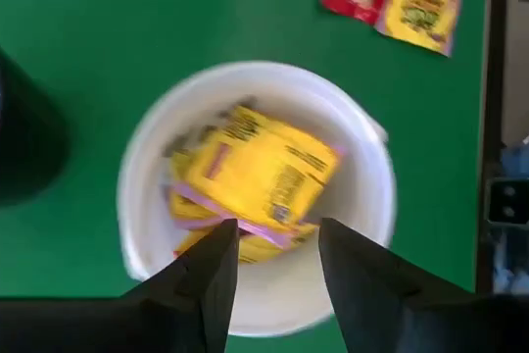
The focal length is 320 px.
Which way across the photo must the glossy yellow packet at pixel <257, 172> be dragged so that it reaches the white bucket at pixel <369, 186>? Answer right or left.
right
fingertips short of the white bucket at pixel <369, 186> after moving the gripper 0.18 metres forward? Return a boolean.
False
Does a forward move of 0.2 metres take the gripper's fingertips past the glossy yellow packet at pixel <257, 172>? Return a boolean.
True
